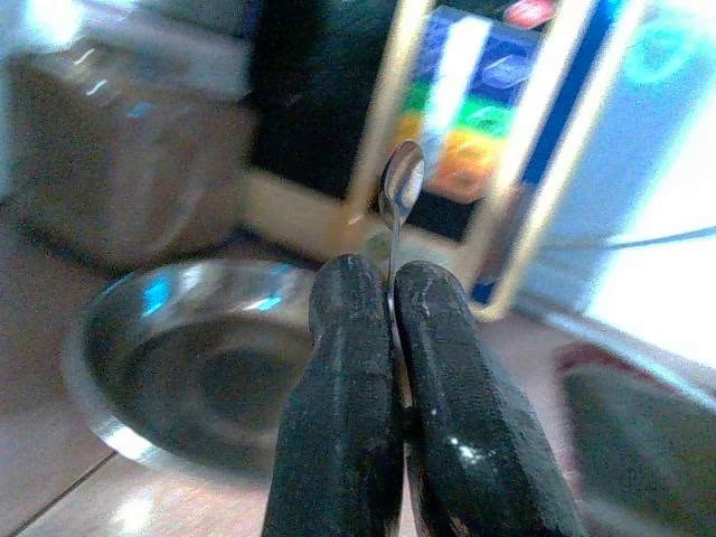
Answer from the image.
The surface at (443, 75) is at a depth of twenty-eight centimetres.
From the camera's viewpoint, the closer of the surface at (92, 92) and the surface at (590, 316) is the surface at (92, 92).
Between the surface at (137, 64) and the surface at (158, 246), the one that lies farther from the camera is the surface at (158, 246).
